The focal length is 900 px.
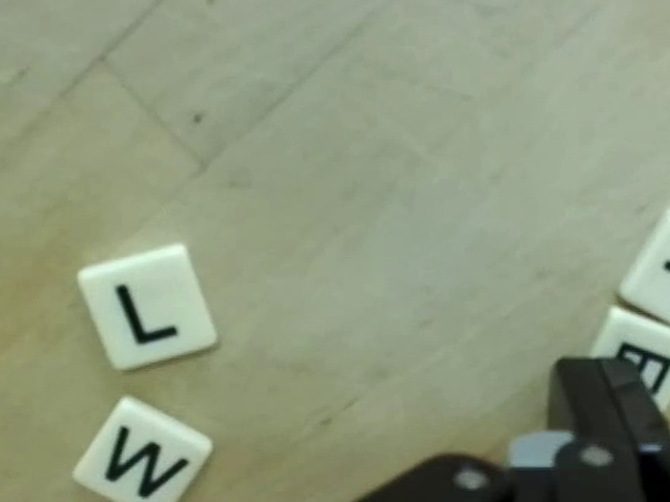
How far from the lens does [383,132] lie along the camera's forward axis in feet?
0.510

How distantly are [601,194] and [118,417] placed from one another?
9.6 cm

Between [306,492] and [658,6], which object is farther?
[306,492]

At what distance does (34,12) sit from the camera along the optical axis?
0.490ft

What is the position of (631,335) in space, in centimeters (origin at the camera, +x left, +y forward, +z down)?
(-5.7, 16.6, 1.6)

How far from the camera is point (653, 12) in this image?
0.497 feet

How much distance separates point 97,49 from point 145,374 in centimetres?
5.7

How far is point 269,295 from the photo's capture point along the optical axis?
0.533 ft

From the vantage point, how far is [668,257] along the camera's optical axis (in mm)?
161

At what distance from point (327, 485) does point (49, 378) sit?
0.180 feet

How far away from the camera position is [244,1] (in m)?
0.150

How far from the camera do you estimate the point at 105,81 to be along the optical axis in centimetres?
15.2

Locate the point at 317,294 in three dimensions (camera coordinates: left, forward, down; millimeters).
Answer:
(3, 163, 8)

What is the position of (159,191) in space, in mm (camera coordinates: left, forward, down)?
(29, 157, -10)

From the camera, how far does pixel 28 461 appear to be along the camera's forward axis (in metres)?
0.170

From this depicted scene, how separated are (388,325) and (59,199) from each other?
60mm

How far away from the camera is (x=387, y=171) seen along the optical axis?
157 millimetres

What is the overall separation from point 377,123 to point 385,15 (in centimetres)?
1.8

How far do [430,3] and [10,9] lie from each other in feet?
0.216

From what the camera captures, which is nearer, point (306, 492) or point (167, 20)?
point (167, 20)
